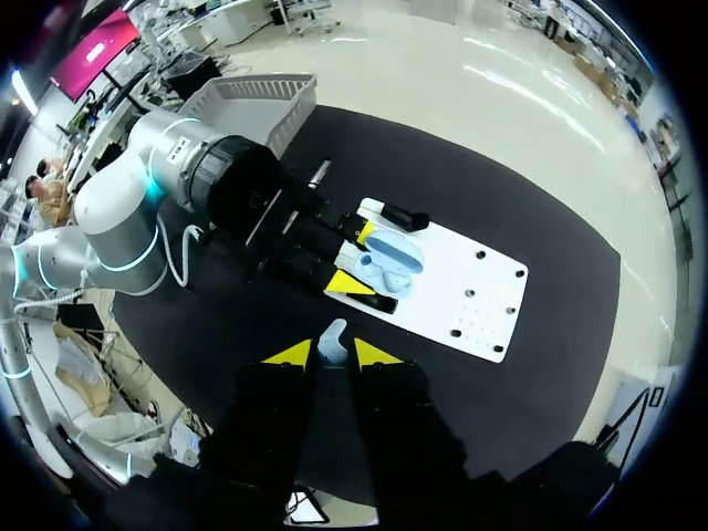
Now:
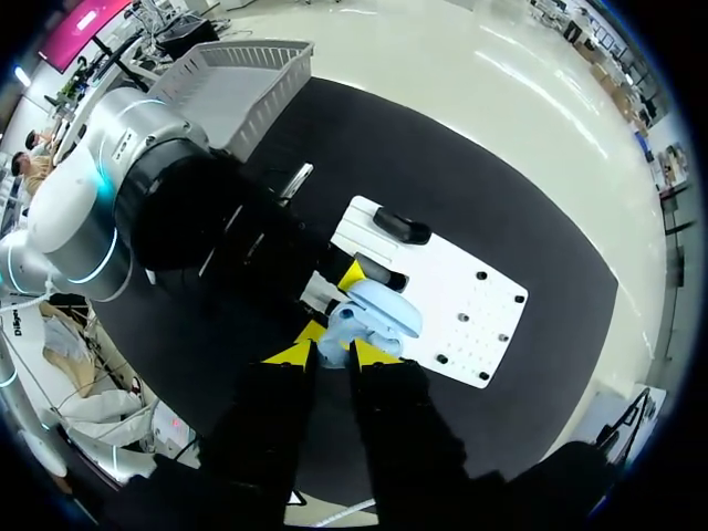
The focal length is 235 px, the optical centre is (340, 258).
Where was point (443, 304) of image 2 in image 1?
[450, 283]
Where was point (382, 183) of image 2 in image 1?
[385, 186]
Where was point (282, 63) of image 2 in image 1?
[291, 94]
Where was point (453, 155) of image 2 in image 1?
[443, 158]
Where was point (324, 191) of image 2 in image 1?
[337, 197]
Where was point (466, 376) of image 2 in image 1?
[481, 350]
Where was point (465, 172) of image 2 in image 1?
[455, 170]
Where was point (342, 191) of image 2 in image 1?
[352, 196]
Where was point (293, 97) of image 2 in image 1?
[303, 123]
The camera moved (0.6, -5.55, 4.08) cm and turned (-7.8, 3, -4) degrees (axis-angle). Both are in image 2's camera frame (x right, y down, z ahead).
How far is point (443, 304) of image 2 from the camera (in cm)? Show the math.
In image 1: (450, 283)
Lens distortion: too large to triangulate
Depth by eye ≈ 27.0 cm
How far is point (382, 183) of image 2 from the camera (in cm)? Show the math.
In image 1: (385, 186)
Lens distortion: small
Without the rotation = (385, 186) rotated by (7.8, -3, 4) degrees = (381, 153)
Parallax in y = 153 − 183 = -30 px
Pixels from centre = 153 − 258 = -105 px
Depth = (focal length × move down − pixels from centre × move ahead) / parallax = (235 × (-5.55) − (-105) × 4.08) / (-30) = (-1304.25 − (-428.4)) / (-30) = -875.85 / (-30) = 29.2 cm
